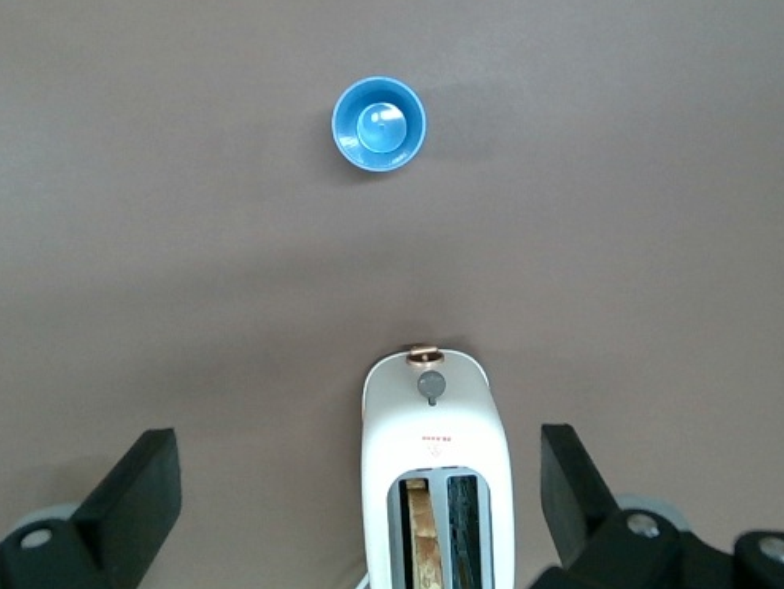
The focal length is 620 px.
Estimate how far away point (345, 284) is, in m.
0.66
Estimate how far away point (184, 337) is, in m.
0.67
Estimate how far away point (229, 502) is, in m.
0.70
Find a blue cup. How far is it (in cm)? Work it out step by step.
Position in the image: (381, 124)
Endpoints: (346, 91), (412, 157)
Size in pixels = sqrt((412 - 346)^2 + (157 - 91)^2) = 93 px
True size ≈ 8.6 cm
Distance = focal length * true size / size in pixels = 620 * 8.6 / 93 = 57.3 cm
